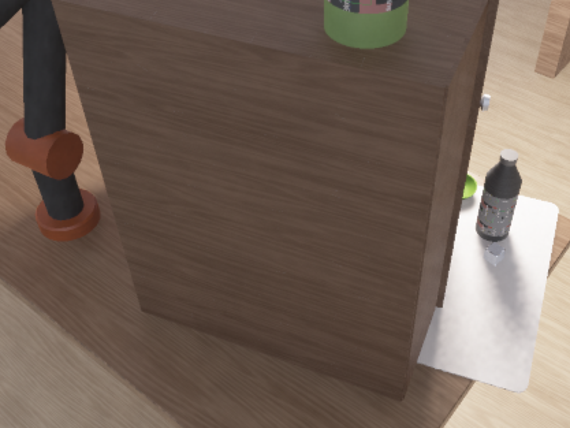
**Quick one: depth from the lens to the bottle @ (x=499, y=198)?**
~122.4 centimetres

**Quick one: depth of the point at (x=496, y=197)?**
~122.4 centimetres

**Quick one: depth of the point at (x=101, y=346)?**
~118.8 centimetres

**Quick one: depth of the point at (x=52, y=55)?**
~115.2 centimetres

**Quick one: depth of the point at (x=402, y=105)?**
~70.7 centimetres

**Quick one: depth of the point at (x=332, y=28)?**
~72.6 centimetres

